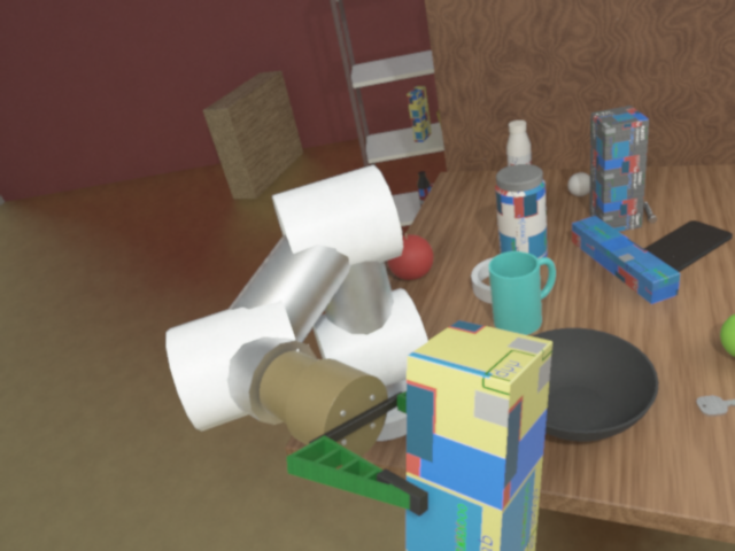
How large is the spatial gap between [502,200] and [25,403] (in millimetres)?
2201

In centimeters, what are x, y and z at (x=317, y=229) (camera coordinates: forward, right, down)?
(60.8, -5.1, -4.7)

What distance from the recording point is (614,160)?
36.12 inches

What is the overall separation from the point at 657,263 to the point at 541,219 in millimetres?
172

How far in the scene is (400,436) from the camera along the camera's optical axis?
0.714 meters

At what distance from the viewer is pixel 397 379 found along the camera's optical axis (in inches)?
27.26

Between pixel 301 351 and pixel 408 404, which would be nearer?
pixel 408 404

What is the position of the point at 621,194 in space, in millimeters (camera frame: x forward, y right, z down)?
(949, 403, -128)

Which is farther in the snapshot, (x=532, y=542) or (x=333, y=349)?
(x=333, y=349)

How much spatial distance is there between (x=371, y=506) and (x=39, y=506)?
1.073 m

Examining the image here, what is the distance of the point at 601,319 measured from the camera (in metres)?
0.817

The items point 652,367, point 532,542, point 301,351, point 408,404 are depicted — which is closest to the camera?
point 408,404

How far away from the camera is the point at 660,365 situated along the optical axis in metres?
0.728

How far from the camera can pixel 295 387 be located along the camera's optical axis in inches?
19.51

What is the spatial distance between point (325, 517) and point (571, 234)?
1086 millimetres

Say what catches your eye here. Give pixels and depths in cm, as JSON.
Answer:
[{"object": "key", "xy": [713, 405], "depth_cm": 66.0}, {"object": "phone", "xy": [688, 243], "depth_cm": 90.8}, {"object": "mug", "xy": [519, 292], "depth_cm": 78.1}, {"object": "box", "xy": [618, 167], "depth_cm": 92.4}]

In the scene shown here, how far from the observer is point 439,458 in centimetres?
38.5

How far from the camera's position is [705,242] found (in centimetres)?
90.2
